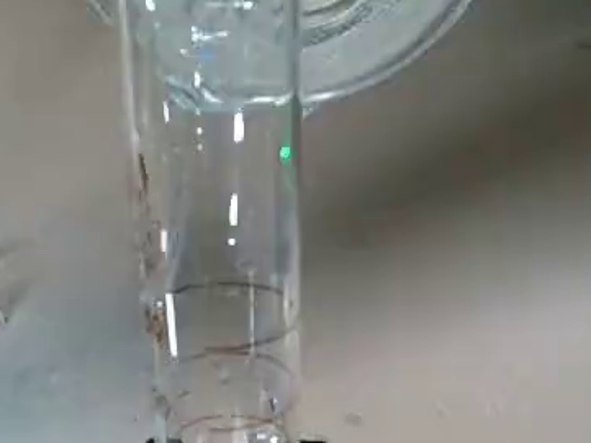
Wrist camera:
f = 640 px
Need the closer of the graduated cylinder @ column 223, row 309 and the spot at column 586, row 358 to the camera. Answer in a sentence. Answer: The graduated cylinder @ column 223, row 309 is closer.
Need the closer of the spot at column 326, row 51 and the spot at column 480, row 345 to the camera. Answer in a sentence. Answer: The spot at column 326, row 51 is closer.
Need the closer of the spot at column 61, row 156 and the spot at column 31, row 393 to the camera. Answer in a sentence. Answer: The spot at column 61, row 156 is closer.
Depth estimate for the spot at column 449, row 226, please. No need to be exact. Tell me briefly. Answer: Approximately 0.41 metres.
